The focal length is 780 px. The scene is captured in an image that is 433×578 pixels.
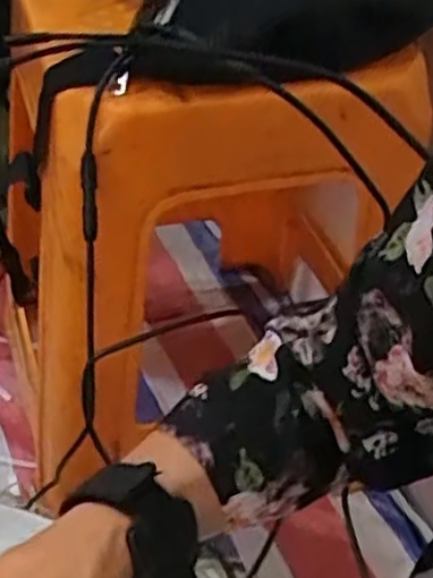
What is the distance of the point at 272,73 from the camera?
506 millimetres

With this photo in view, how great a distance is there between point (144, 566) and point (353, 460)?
12.7cm

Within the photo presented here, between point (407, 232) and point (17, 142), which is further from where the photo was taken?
point (17, 142)

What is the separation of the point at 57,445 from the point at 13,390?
233mm

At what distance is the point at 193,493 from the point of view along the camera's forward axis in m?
0.335

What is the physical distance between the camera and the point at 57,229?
570mm

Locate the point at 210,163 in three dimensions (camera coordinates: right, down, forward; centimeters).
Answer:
(-0.5, -8.7, 53.8)

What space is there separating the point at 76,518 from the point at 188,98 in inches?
11.21

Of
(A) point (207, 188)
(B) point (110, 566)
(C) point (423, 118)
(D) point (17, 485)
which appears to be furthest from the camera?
(D) point (17, 485)

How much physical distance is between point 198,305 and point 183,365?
0.123 meters

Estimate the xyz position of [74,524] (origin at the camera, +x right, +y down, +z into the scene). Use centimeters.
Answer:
(-5.8, 9.6, 31.8)

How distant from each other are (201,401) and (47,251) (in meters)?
0.281

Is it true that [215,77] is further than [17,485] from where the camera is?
No

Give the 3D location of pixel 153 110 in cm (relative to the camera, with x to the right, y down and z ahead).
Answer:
(-4.1, -11.6, 50.1)

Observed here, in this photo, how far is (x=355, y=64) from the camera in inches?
21.46

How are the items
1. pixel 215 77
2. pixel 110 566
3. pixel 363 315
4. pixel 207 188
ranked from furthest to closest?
pixel 207 188 → pixel 215 77 → pixel 363 315 → pixel 110 566

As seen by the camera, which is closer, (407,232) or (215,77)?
(407,232)

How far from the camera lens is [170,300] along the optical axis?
1029mm

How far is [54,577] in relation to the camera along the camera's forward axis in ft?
0.951

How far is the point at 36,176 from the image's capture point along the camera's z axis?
57.9 centimetres

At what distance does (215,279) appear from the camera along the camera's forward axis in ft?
3.454

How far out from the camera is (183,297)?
1038 millimetres

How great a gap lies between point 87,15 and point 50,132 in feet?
0.369
